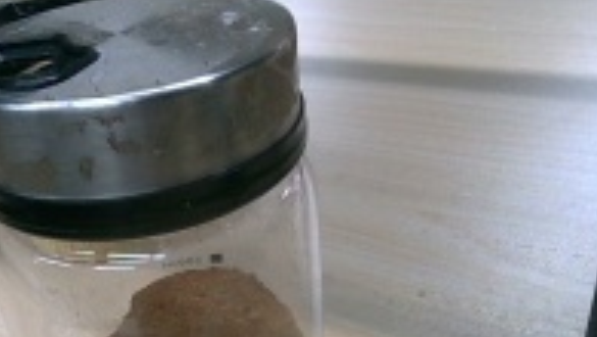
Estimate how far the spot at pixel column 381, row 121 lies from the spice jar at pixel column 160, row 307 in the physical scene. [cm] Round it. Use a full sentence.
The spot at pixel column 381, row 121 lies at a distance from the spice jar at pixel column 160, row 307 of about 25 centimetres.
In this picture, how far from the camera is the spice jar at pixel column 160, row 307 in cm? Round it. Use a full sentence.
Relative to the camera, the spice jar at pixel column 160, row 307 sits at a depth of 10 centimetres.
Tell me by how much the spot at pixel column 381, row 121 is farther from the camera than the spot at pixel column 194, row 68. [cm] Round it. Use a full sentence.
Along the optical axis, the spot at pixel column 381, row 121 is offset behind the spot at pixel column 194, row 68 by 24 centimetres.
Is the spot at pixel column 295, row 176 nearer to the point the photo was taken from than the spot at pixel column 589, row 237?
yes
